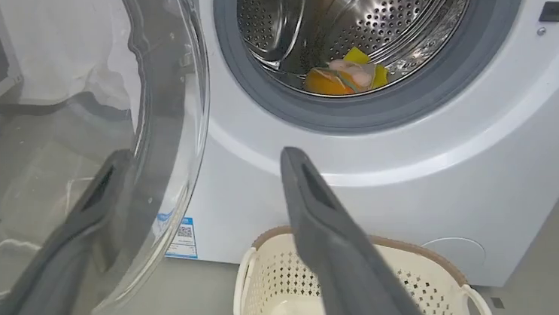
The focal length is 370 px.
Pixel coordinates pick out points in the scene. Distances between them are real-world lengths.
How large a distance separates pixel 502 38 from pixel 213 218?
0.472 m

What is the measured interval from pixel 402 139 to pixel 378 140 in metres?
0.032

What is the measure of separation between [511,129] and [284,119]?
0.285 m

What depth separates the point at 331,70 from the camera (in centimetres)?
73.6

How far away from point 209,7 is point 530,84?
404 mm

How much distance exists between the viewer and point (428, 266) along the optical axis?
1.940 feet

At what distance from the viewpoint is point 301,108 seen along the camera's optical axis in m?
0.522

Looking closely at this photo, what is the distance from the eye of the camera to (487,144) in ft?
1.724

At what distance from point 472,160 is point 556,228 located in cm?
47.2

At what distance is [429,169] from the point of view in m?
0.554

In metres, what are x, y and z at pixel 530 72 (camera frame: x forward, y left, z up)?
(0.483, -0.299, 0.103)

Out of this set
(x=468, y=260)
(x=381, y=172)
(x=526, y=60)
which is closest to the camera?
(x=526, y=60)

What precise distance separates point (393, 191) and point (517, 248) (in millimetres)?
231

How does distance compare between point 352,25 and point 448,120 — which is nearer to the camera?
point 448,120

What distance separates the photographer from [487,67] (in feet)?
1.591

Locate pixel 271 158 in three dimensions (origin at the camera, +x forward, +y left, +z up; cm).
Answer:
(56.5, 1.3, -0.2)

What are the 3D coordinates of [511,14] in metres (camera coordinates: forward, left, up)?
(0.441, -0.258, 0.160)

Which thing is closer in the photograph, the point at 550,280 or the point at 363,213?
the point at 363,213

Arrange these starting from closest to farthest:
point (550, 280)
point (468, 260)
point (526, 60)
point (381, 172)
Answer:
point (526, 60) < point (381, 172) < point (468, 260) < point (550, 280)

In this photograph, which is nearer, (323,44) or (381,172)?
(381,172)

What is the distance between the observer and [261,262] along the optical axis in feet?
1.963

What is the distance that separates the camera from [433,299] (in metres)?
0.597

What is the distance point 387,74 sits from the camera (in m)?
0.727
